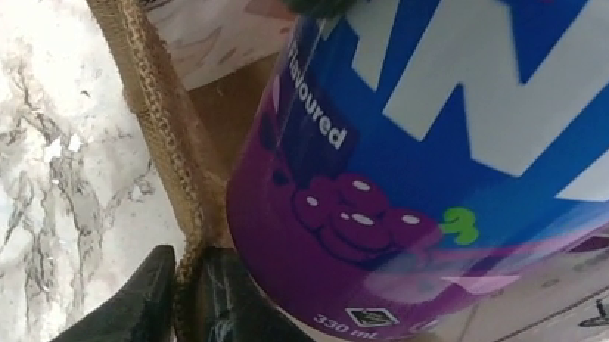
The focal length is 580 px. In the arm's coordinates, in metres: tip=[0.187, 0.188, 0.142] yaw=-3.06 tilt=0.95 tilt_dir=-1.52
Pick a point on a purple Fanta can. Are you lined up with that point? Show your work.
Purple Fanta can: at (449, 131)
Going straight down, the gripper lands at: (186, 240)
Gap right in the image ≈ 0.032 m
Gap up in the image ≈ 0.020 m
Image right, in the arm's axes = (cos(yaw), sin(yaw)) = (cos(-3.06), sin(-3.06)) = (-0.997, -0.082)
Image up, in the arm's axes = (-sin(yaw), cos(yaw)) = (0.082, -0.997)
Move = gap right × image right + gap up × image up = 0.032 × (-0.997, -0.082) + 0.020 × (0.082, -0.997) = (-0.030, -0.023) m
New position = tip + move = (0.187, 0.188) + (-0.030, -0.023) = (0.157, 0.165) m
Distance to move = √((-0.030)² + (-0.023)²) = 0.038 m
Lined up (within 0.02 m)? 0.038 ≥ 0.02, so no
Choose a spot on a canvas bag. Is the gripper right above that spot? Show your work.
Canvas bag: at (193, 24)
Going straight down, the gripper lands at: (186, 240)
Gap right in the image ≈ 0.002 m
Gap up in the image ≈ 0.069 m
Image right, in the arm's axes = (cos(yaw), sin(yaw)) = (cos(-3.06), sin(-3.06)) = (-0.997, -0.082)
Image up, in the arm's axes = (-sin(yaw), cos(yaw)) = (0.082, -0.997)
Move = gap right × image right + gap up × image up = 0.002 × (-0.997, -0.082) + 0.069 × (0.082, -0.997) = (0.004, -0.069) m
New position = tip + move = (0.187, 0.188) + (0.004, -0.069) = (0.191, 0.119) m
Distance to move = √(0.004² + (-0.069)²) = 0.069 m
Lined up (within 0.02 m)? 0.069 ≥ 0.02, so no
